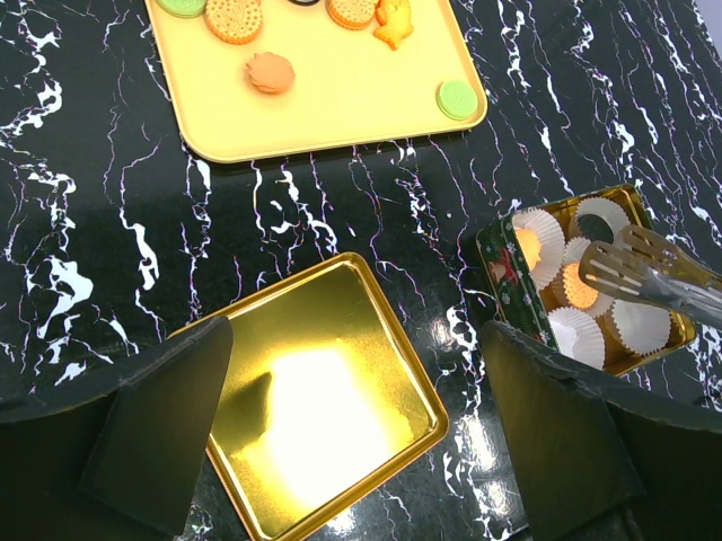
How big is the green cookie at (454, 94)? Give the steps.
Actual span ~ 4.6 cm
Opposite edges: (450, 80), (463, 120)
Apparent span = sqrt((463 - 450)**2 + (120 - 80)**2) = 42 px
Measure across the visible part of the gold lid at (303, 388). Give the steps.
Actual span ~ 17.9 cm
Opposite edges: (254, 294), (360, 498)
Apparent span = sqrt((360 - 254)**2 + (498 - 294)**2) = 230 px
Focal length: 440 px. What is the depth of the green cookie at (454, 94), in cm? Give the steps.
Depth = focal length * actual span / apparent span = 440 * 4.6 / 42 = 48.2 cm
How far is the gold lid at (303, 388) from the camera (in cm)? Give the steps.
Depth = focal length * actual span / apparent span = 440 * 17.9 / 230 = 34.2 cm
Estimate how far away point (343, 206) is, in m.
0.395
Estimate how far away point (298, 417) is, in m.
0.339
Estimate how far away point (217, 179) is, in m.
0.364
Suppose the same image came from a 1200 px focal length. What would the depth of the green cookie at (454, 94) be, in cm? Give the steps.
Depth = focal length * actual span / apparent span = 1200 * 4.6 / 42 = 131.4 cm
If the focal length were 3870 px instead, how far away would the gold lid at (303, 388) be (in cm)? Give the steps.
Depth = focal length * actual span / apparent span = 3870 * 17.9 / 230 = 301.2 cm
